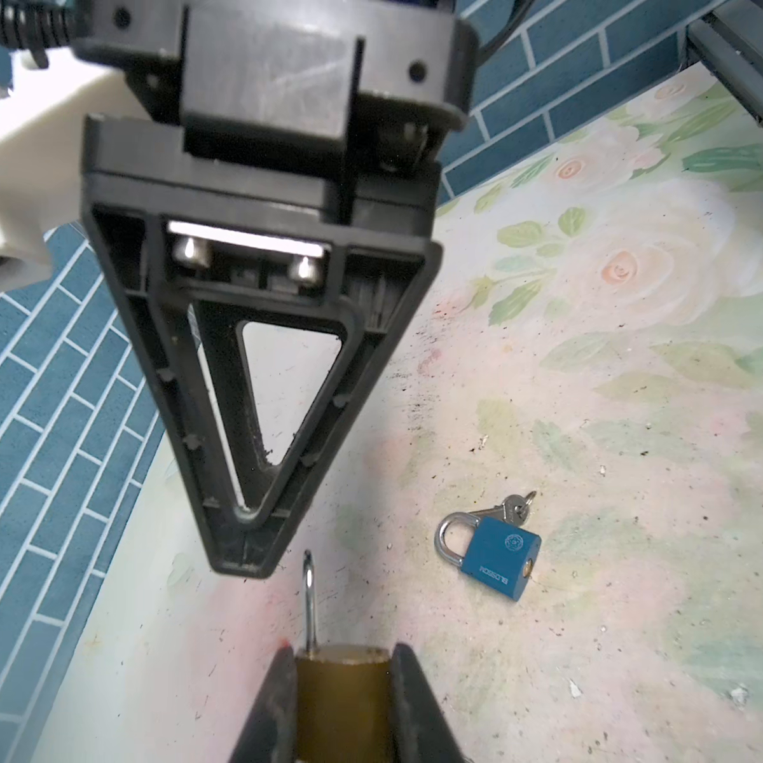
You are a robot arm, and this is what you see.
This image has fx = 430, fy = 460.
1. What's the length of the vector from the blue padlock near (500,557) to the small silver key near (512,510) (inches)?
1.4
2. Can you tell how far the small silver key is from the camera (inches)?
10.9
3. Determine the length of the blue padlock. (in inches)
2.7
